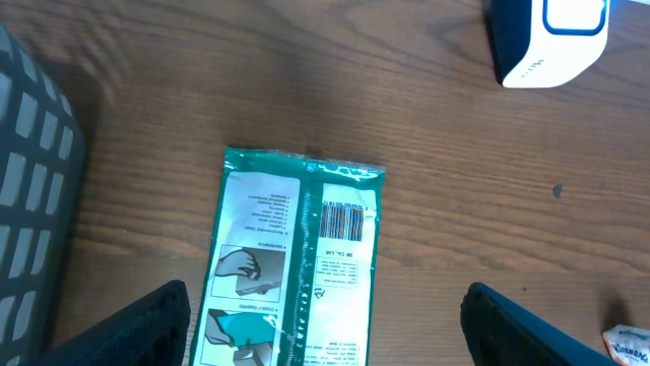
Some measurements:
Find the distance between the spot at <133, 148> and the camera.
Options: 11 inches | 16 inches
11 inches
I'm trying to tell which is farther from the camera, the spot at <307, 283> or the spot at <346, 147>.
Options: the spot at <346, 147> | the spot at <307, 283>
the spot at <346, 147>
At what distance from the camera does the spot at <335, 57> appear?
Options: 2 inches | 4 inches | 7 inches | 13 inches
13 inches
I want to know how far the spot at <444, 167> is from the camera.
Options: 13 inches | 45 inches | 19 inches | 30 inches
13 inches
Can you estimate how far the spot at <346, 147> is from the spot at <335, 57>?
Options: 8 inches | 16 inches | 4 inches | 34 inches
4 inches
